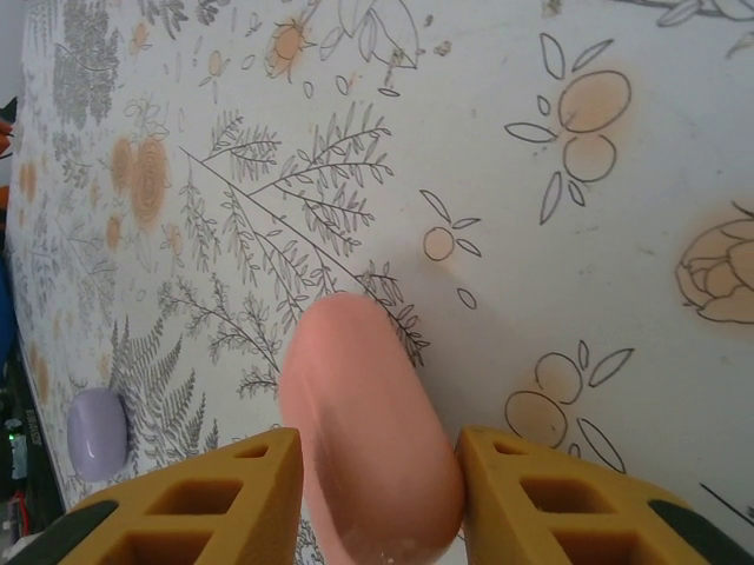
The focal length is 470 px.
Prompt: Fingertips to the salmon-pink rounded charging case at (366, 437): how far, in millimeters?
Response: It measures 6mm.

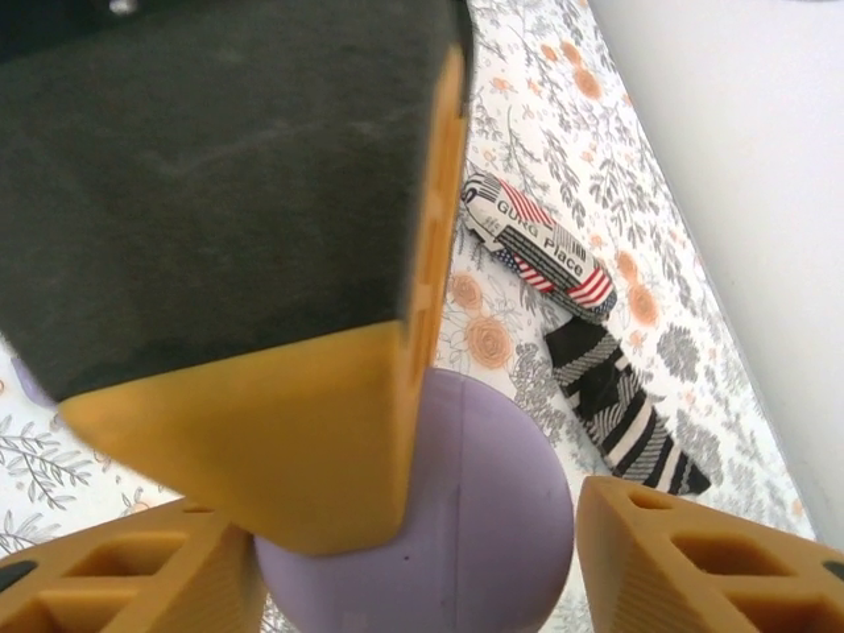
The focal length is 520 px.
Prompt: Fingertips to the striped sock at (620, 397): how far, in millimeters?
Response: It measures 367mm.

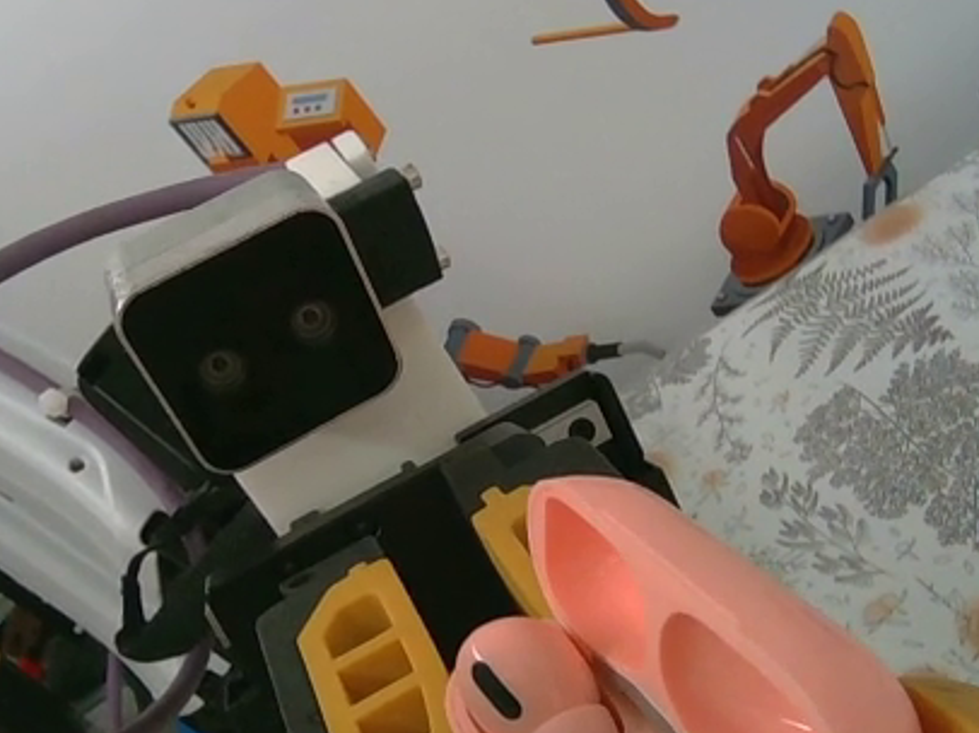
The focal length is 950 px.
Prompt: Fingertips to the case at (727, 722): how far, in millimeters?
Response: It measures 30mm.

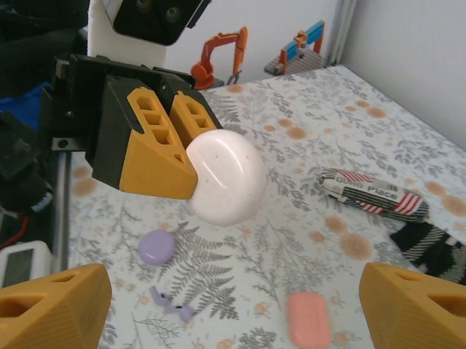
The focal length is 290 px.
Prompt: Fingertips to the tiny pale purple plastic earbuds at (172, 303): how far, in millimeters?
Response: It measures 294mm.

